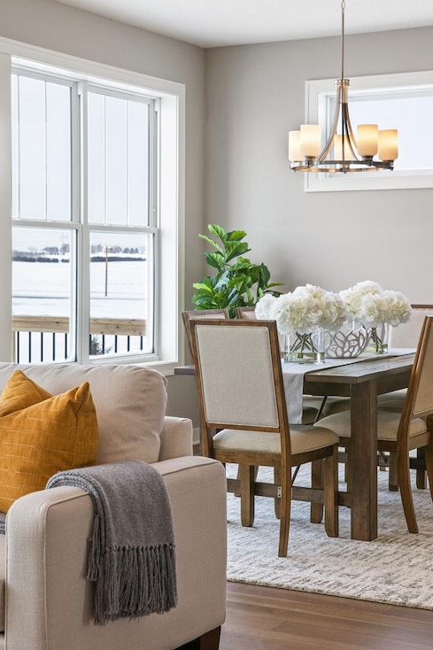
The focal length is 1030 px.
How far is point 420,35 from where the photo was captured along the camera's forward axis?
22.0ft

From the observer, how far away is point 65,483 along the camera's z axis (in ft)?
8.74

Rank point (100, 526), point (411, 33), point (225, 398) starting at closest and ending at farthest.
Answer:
point (100, 526), point (225, 398), point (411, 33)

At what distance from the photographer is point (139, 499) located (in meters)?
2.74

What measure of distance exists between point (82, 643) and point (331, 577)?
167 centimetres

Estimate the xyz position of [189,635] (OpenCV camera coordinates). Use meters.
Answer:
(-0.08, 0.92, 3.03)

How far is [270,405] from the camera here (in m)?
4.36

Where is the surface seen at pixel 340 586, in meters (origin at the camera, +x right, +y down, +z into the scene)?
(0.47, 1.00, 3.93)

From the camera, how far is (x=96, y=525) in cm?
261

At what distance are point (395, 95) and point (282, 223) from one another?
1158 mm

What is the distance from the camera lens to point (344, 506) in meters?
5.13

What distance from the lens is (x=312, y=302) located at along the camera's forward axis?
4.75 m

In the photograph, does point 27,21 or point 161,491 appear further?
point 27,21

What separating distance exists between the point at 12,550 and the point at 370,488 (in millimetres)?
2388

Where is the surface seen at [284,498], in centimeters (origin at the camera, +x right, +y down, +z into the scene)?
(29, 74, 438)

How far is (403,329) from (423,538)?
71.7 inches

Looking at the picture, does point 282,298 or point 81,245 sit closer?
point 282,298

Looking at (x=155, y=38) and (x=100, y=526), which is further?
(x=155, y=38)

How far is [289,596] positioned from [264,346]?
1026mm

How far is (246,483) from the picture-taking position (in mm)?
4722

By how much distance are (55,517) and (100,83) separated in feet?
14.8

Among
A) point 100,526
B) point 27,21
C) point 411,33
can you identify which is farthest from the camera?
point 411,33

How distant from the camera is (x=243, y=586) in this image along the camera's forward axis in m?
3.99
